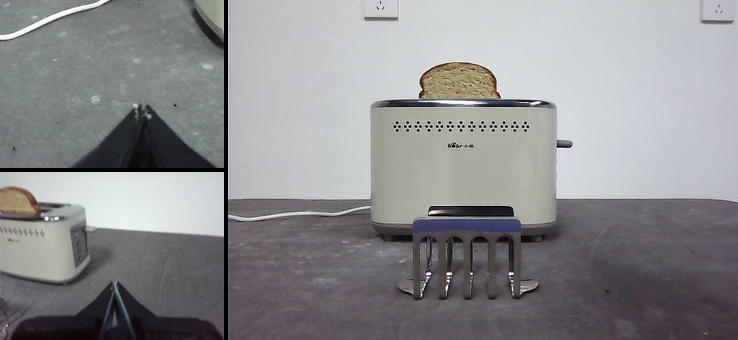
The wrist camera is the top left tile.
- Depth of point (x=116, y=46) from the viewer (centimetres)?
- 40.5 cm
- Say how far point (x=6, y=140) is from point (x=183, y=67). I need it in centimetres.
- 18.8 cm
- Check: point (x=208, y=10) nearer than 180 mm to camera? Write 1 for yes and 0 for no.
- 0
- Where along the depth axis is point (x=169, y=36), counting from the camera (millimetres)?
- 408 mm
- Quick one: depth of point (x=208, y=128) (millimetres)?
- 280 mm
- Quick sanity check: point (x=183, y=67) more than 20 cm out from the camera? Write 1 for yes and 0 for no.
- 1
